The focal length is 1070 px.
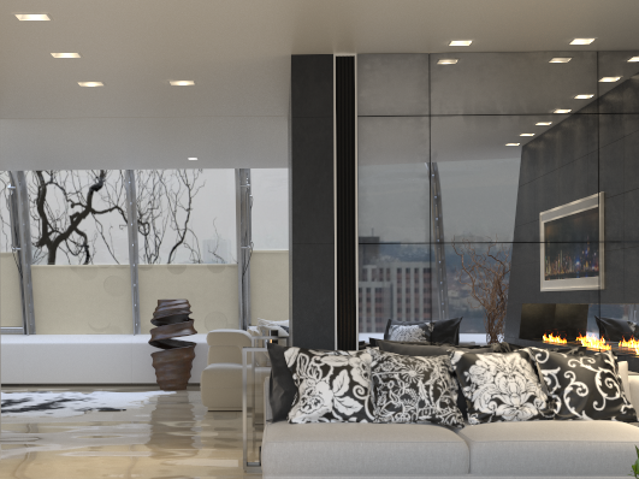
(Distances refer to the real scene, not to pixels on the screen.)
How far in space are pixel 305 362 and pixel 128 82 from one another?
9.60 feet

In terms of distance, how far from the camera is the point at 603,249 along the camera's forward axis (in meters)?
7.46

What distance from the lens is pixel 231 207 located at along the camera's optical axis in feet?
49.3

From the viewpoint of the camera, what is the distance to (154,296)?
599 inches

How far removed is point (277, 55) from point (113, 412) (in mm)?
5366

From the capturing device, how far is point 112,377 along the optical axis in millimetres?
14780

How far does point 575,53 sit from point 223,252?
330 inches

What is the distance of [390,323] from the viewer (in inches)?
290

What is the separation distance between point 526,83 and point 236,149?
5.10 metres

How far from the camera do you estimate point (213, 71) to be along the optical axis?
26.1 ft

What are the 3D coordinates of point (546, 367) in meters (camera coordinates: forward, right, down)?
(6.84, 1.43, 0.81)

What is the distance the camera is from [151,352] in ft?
48.6

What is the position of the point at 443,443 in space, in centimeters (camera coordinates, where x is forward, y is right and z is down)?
(597, 69, 114)

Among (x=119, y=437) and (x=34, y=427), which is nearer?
(x=119, y=437)

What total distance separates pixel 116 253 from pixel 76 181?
46.1 inches

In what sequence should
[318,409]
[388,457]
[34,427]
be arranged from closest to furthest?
[388,457] → [318,409] → [34,427]

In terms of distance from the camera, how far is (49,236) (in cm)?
1502

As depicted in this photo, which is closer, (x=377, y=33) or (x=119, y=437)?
(x=377, y=33)

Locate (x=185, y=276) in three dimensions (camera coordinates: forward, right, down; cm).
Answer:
(1516, -191, 52)

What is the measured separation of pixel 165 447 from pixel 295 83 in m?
3.22

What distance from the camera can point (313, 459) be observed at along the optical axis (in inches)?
233

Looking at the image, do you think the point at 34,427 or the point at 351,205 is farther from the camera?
the point at 34,427

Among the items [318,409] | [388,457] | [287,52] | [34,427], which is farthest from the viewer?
[34,427]
